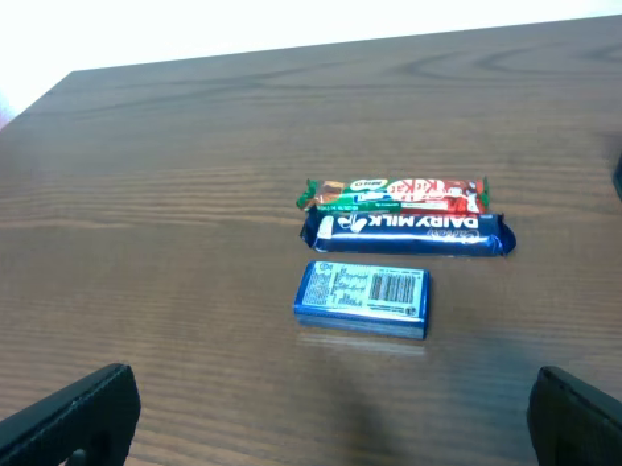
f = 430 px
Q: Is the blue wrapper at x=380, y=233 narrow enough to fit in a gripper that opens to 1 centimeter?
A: no
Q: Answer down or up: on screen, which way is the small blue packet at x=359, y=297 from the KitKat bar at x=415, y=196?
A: down
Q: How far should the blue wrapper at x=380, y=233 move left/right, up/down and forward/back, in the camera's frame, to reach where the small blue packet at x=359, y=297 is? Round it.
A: left by 2 centimeters, then down by 4 centimeters, then back by 4 centimeters
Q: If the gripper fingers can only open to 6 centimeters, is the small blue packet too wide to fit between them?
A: no
